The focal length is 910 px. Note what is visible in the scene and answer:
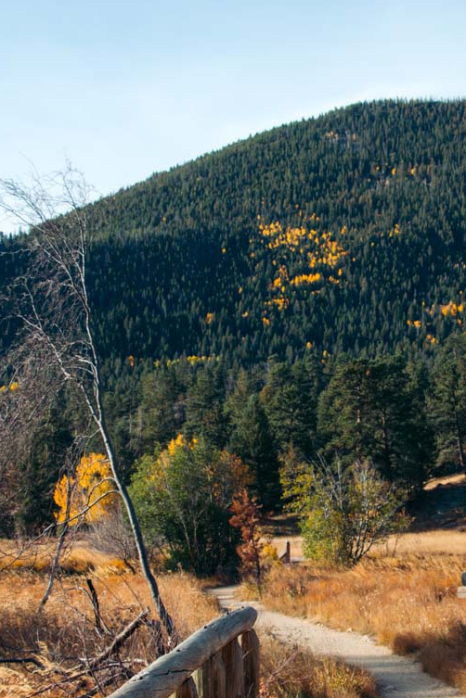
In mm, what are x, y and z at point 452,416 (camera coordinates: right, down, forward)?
(14789, 4571, 59910)

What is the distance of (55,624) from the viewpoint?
12544 mm

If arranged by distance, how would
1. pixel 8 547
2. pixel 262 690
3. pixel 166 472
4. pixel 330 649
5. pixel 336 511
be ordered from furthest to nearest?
pixel 166 472 > pixel 336 511 > pixel 8 547 > pixel 330 649 > pixel 262 690

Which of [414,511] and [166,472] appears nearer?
[166,472]

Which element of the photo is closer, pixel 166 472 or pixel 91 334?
pixel 91 334

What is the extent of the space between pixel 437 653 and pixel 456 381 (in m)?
48.5

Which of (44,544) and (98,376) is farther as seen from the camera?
(44,544)

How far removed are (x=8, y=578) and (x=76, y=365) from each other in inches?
396

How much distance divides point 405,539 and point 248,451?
68.7ft

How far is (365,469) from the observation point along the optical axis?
32.8m

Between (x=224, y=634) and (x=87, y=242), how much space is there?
6.14 metres

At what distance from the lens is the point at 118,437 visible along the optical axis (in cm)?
7981

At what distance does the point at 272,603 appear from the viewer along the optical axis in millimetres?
22907

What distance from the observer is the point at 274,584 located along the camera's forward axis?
25322mm

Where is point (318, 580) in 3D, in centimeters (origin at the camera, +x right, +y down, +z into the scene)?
(242, 659, 2518)

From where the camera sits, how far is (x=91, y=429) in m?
11.1

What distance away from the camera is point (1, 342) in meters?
10.2

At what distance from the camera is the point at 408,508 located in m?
59.0

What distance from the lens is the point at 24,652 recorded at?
1069 centimetres

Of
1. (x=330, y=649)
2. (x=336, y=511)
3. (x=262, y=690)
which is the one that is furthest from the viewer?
(x=336, y=511)

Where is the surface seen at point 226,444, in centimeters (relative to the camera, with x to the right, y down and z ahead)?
(-43, 740, 6961)

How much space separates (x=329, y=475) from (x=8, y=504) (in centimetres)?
2083

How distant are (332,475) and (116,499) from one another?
34.0ft
